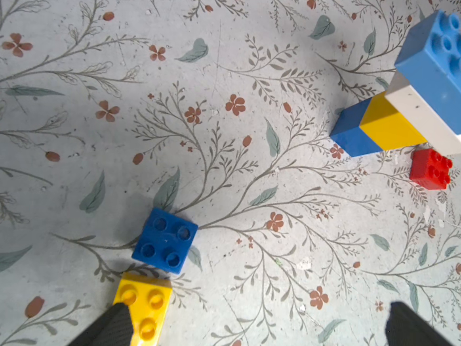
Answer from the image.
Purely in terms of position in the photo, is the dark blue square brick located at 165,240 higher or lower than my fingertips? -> higher
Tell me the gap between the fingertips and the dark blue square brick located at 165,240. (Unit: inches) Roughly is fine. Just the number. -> 4
